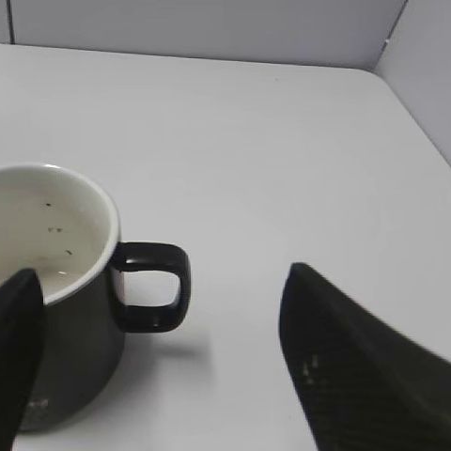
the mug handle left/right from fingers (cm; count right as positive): -1.2
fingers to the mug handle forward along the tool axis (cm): 6.2
